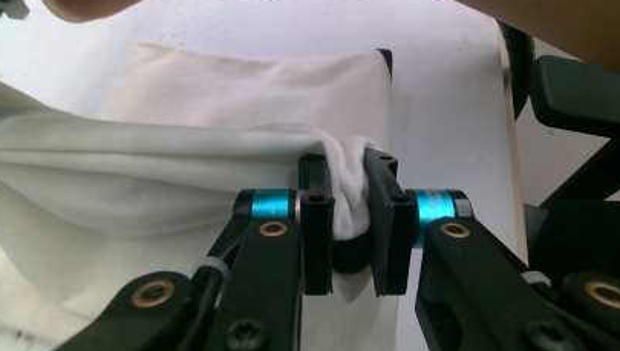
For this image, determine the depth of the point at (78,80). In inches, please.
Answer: 9.0in
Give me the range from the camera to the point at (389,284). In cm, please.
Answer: 8.5cm
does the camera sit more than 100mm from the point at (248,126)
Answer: yes
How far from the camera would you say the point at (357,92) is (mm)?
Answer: 219mm
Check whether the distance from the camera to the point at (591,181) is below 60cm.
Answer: yes
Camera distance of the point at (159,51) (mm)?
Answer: 247mm
